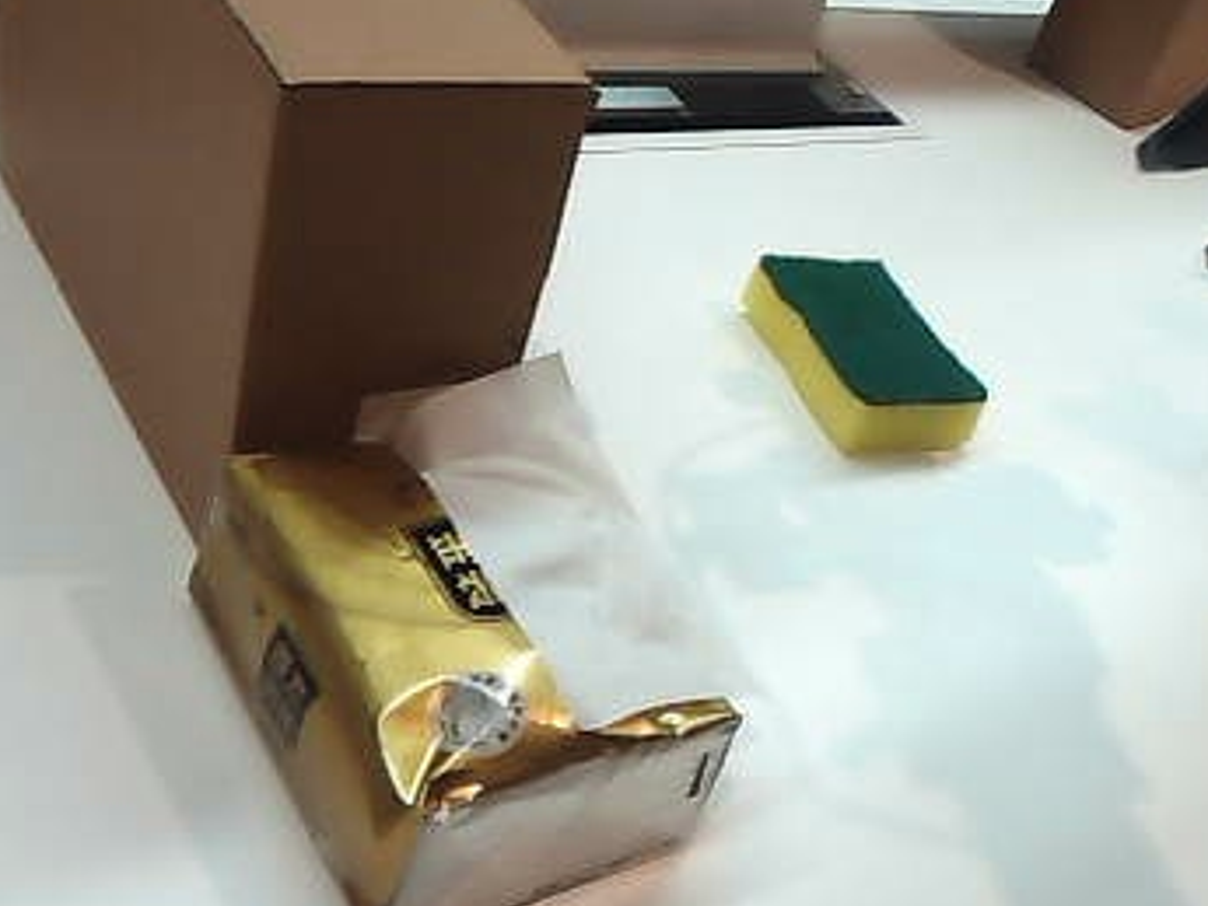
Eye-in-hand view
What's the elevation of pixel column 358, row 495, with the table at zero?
62 millimeters.
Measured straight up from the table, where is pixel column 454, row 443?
67 millimeters.
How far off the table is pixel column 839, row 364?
28 millimeters.
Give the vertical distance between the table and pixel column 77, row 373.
0 millimeters.
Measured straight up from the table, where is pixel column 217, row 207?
118 millimeters.
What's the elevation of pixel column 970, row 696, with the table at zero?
0 millimeters.
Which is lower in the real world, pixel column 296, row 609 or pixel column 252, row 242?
Pixel column 296, row 609.
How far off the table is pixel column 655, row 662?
53 millimeters.
